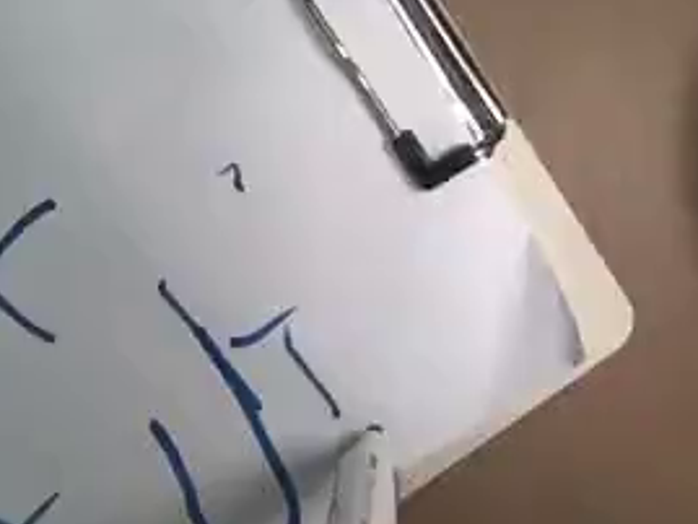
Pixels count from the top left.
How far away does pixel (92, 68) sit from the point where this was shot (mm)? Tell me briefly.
From the lens, pixel (92, 68) is about 243 millimeters away.
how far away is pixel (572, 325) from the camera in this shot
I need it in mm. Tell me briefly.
The estimated depth of pixel (572, 325) from the camera is 258 millimeters.
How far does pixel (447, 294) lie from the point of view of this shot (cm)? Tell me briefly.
Measured from the camera, pixel (447, 294) is 26 centimeters away.
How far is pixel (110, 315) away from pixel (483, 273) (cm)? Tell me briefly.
The estimated distance from pixel (483, 273) to pixel (110, 315) is 9 centimeters.
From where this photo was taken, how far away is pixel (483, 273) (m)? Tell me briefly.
The distance between the lens and pixel (483, 273) is 0.26 meters.
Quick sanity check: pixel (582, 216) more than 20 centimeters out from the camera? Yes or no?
Yes
